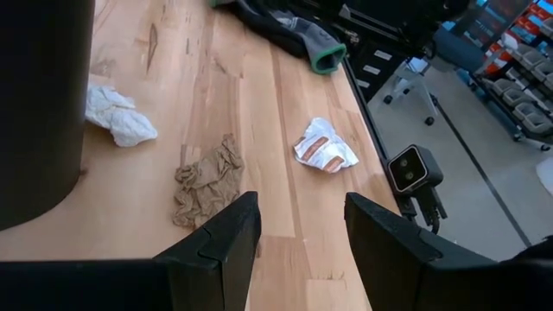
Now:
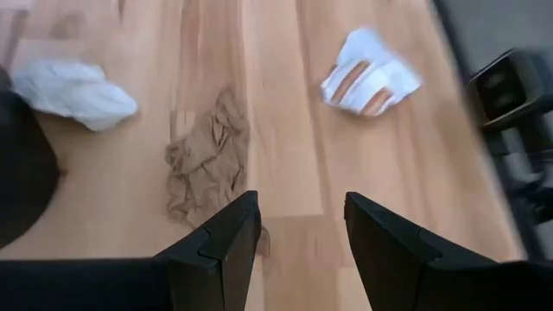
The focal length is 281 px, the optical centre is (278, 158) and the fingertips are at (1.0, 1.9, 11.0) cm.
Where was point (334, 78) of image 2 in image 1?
[303, 144]
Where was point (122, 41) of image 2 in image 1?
[147, 87]
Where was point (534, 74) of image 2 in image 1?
[427, 159]
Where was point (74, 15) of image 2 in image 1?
[111, 60]
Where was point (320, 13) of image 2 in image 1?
[293, 102]
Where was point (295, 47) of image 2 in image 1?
[276, 120]
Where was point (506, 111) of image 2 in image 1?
[410, 183]
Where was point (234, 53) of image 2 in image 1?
[233, 114]
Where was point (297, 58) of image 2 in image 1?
[277, 127]
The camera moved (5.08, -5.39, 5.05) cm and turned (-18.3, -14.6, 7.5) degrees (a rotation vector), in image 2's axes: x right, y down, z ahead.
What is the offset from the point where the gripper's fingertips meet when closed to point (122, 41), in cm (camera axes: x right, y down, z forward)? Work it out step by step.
In image 1: (147, 87)
Lens distortion: small
Corrected for the turn = (147, 87) rotated by (18.3, 14.6, -7.5) degrees = (202, 6)
Disparity in x = 202 - 122 = 80 px
Pixels from centre = 202 - 278 = -76 px
Depth = (focal length * move right - pixels from centre * move ahead) / disparity = (281 * 5.08 - (-76) * 5.05) / 80 = (1427.48 - (-383.8)) / 80 = 1811.28 / 80 = 22.6 cm
Right of the camera ≈ -12.8 cm
Down from the camera ≈ -9.5 cm
From the fingertips = (right, down, depth) - fingertips = (-12.8, -9.5, 22.6) - (1.0, 1.9, 11.0) = (-13.8, -11.4, 11.6) cm
Between the fingers? no
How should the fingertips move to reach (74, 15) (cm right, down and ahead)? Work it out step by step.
In image 1: (111, 60)
Lens distortion: small
Corrected for the turn = (111, 60) rotated by (18.3, 14.6, -7.5) degrees = (162, -16)
Disparity in x = 162 - 74 = 88 px
Pixels from centre = 162 - 278 = -116 px
Depth = (focal length * move right - pixels from centre * move ahead) / disparity = (281 * 5.08 - (-116) * 5.05) / 88 = (1427.48 - (-585.8)) / 88 = 2013.28 / 88 = 22.9 cm
Right of the camera ≈ -16.9 cm
Down from the camera ≈ -11.8 cm
From the fingertips = (right, down, depth) - fingertips = (-16.9, -11.8, 22.9) - (1.0, 1.9, 11.0) = (-17.9, -13.7, 11.9) cm
Between the fingers? no
